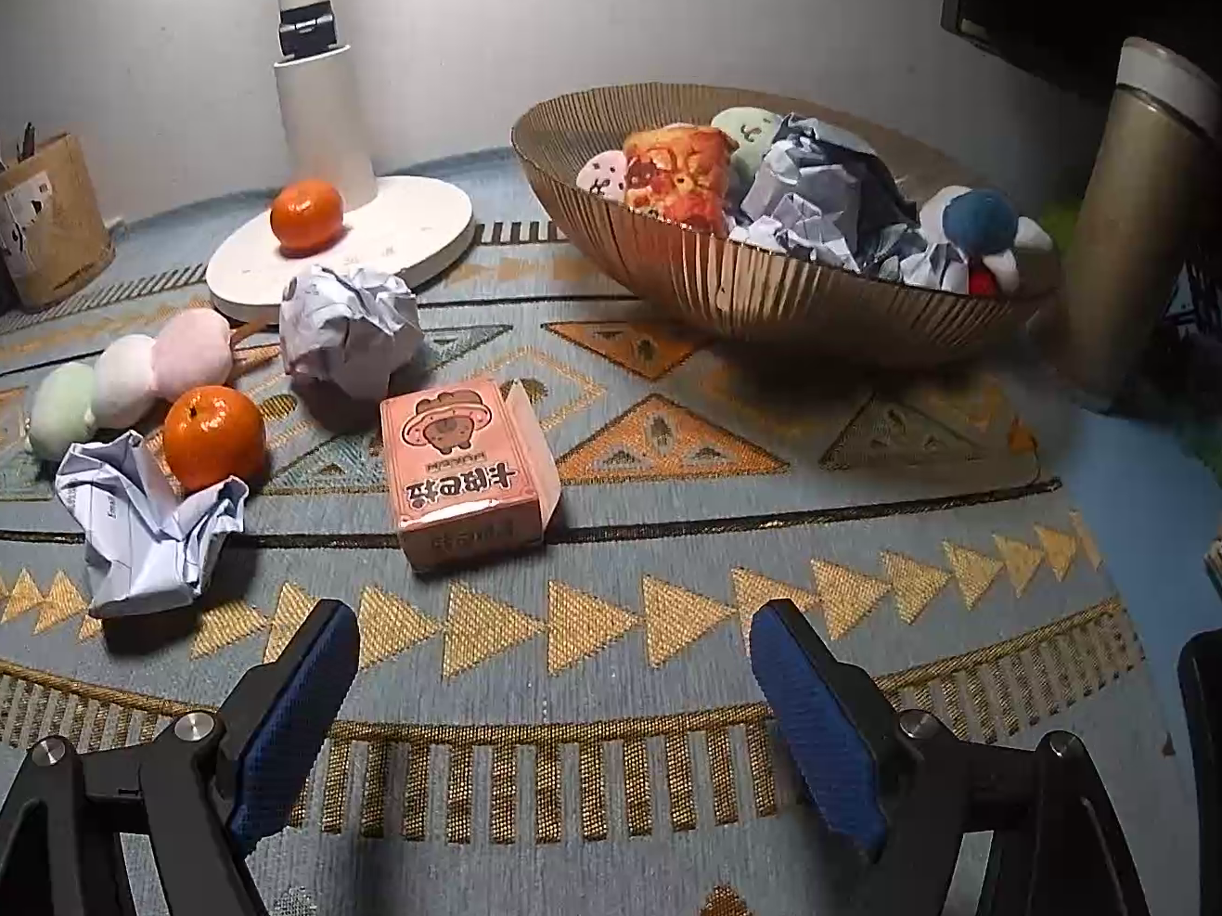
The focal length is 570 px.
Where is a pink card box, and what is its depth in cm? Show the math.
Position in the image: (466, 473)
Edges: (389, 490), (551, 452)
Span in pixels = sqrt((551 - 389)^2 + (490 - 452)^2) = 166 px
True span: about 4.8 cm
Distance = focal length * true span / span in pixels = 570 * 4.8 / 166 = 16.5 cm
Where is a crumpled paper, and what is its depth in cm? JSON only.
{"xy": [150, 529], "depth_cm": 15.2}
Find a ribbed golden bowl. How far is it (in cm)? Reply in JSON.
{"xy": [767, 288], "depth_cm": 15.5}
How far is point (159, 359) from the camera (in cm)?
20.1
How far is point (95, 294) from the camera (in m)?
0.305
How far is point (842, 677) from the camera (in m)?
0.082
